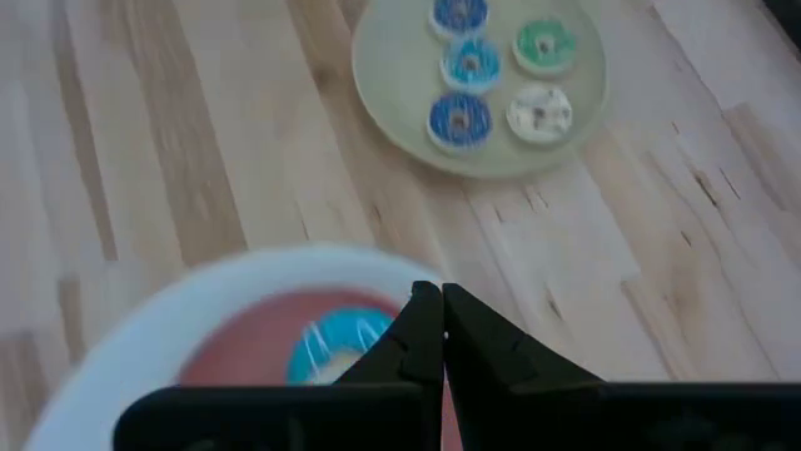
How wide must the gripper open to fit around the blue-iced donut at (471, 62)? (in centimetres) About 4.6 centimeters.
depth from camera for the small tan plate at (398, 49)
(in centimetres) About 33.3 centimeters.
